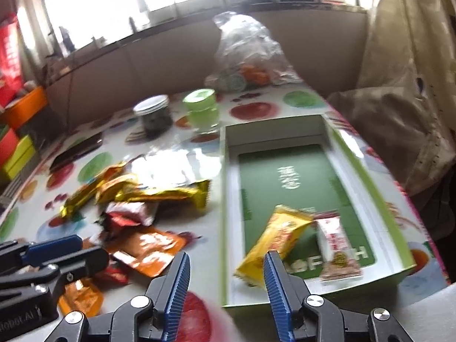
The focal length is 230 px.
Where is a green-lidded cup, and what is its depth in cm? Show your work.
Pixel: (201, 105)
Opposite edges: (187, 114), (218, 108)
Apparent span = sqrt((218 - 187)**2 + (114 - 108)**2) = 32 px
Physical span ~ 5.4 cm
Depth = focal length * physical span / apparent span = 230 * 5.4 / 32 = 38.8 cm
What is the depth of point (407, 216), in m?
0.184
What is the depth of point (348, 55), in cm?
52.2
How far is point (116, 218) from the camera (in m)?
0.231
